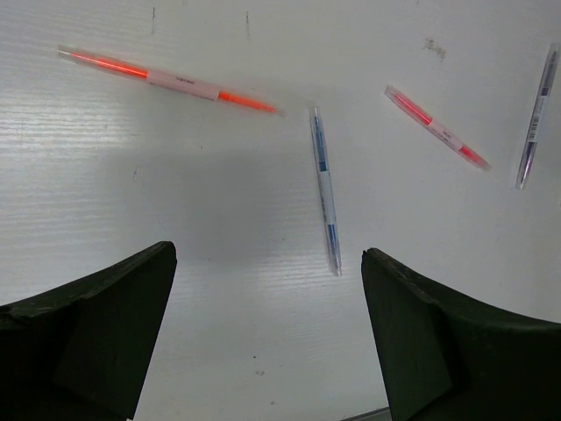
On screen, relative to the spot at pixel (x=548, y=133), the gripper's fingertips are lower.
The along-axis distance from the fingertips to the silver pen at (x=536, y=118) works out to 0.236m.
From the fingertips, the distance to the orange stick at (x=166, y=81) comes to 0.152m.
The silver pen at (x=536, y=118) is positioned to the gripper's right.
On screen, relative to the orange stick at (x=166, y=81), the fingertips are lower.
